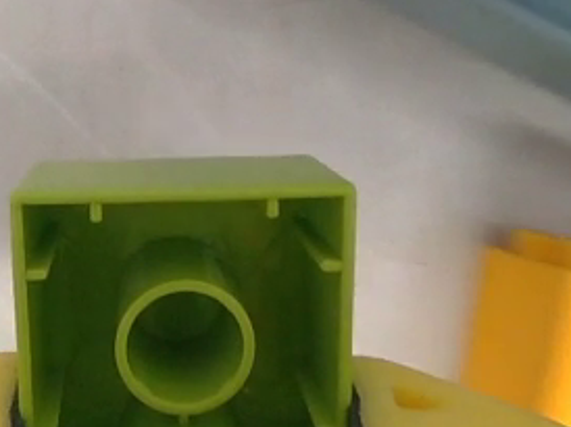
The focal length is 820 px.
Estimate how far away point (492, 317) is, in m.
0.15
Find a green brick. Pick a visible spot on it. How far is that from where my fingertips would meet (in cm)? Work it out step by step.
Where the fingertips would meet: pixel (188, 407), depth ≈ 9.3 cm
Green brick: pixel (182, 288), depth ≈ 8.1 cm
Forward = object depth - fingertip depth = 8.1 - 9.3 = -1.2 cm
Right of the fingertips ≈ -0.1 cm
Down from the fingertips ≈ -1.6 cm
Total distance = sqrt(forward^2 + right^2 + down^2) = sqrt((-1.2)^2 + (-0.1)^2 + (-1.6)^2) = 2.0 cm
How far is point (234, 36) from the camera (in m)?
0.15
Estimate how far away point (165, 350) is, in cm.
8.9
